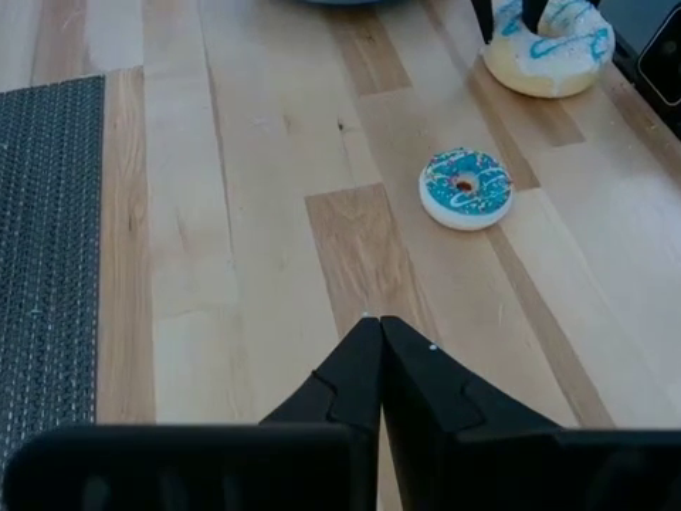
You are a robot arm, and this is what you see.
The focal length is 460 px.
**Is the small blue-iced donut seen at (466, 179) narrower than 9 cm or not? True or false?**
True

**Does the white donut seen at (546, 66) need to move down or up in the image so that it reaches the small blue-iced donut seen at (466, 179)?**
Down

